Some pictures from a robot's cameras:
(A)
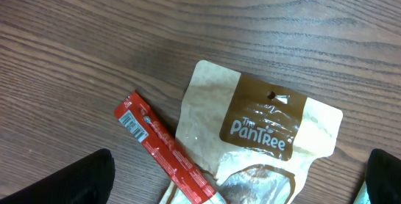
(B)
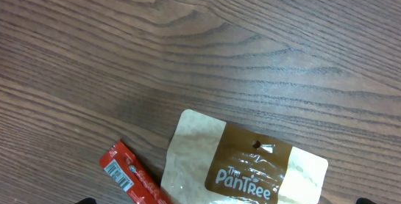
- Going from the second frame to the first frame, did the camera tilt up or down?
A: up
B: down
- B
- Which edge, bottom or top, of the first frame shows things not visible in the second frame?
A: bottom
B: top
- A
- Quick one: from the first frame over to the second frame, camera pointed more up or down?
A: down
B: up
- B
